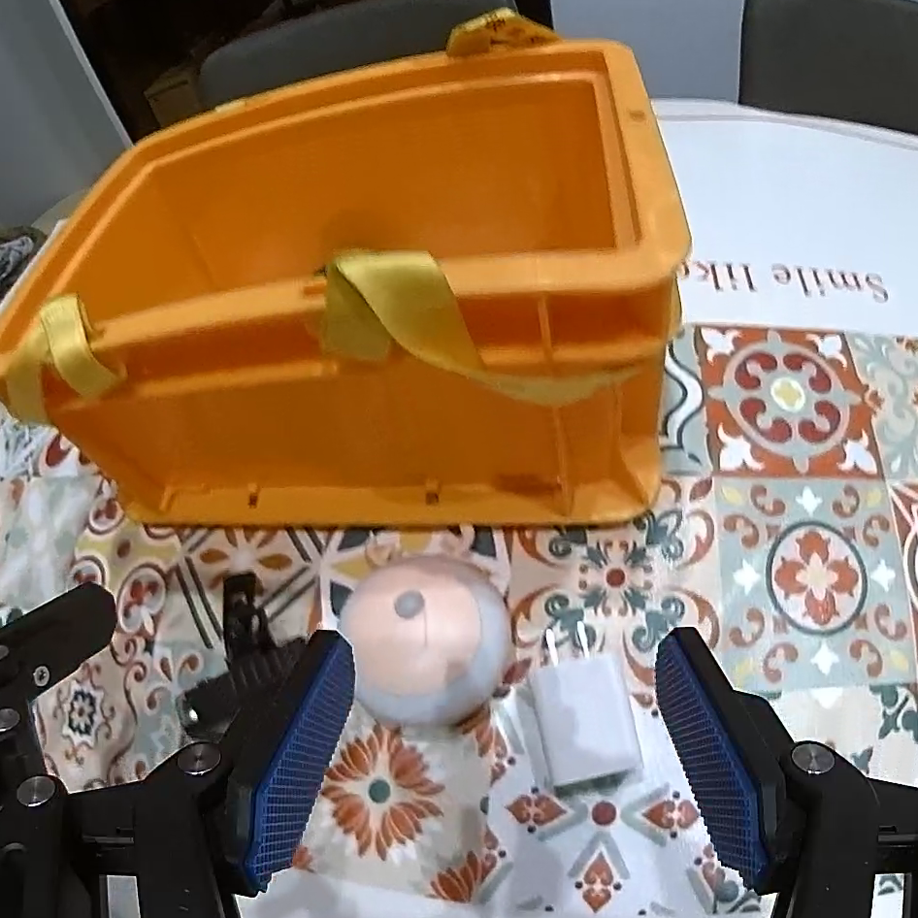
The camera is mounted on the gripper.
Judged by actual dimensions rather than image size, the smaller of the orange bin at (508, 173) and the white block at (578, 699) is the white block.
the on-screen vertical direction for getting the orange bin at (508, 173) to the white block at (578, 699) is down
